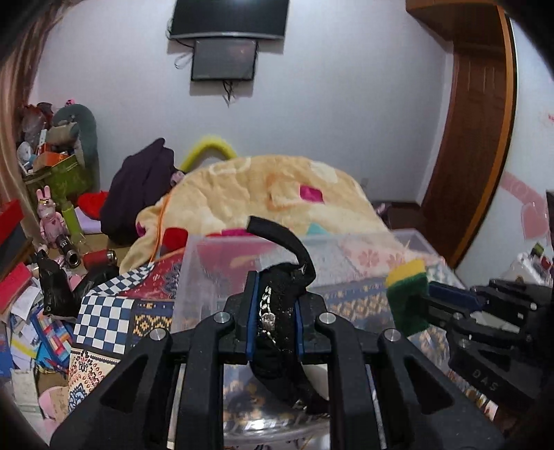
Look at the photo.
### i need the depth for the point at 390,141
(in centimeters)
158.9

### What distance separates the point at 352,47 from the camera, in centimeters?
108.6

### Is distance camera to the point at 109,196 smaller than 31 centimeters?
no

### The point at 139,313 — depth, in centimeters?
17.9

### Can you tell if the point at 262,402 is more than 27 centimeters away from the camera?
no

